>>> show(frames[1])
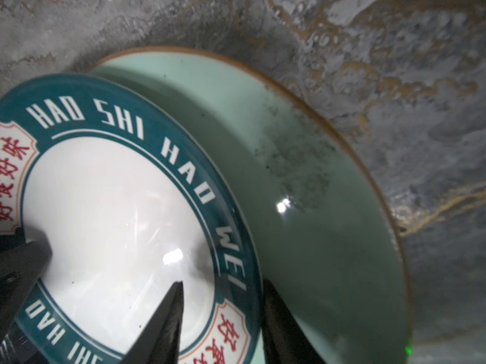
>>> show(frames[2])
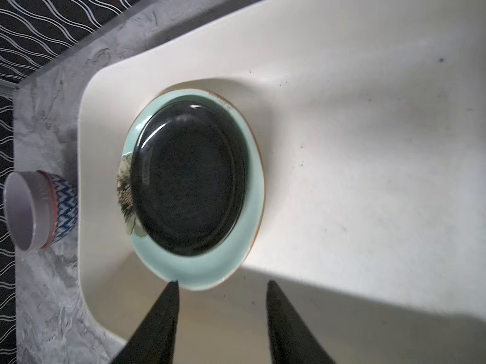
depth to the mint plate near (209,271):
20.5 cm
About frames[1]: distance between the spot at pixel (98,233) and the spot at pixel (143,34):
10.5 cm
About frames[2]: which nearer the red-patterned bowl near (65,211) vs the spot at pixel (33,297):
the red-patterned bowl near (65,211)
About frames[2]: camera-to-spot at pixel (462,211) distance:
15.8 cm
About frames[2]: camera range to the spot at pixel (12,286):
50.4 cm
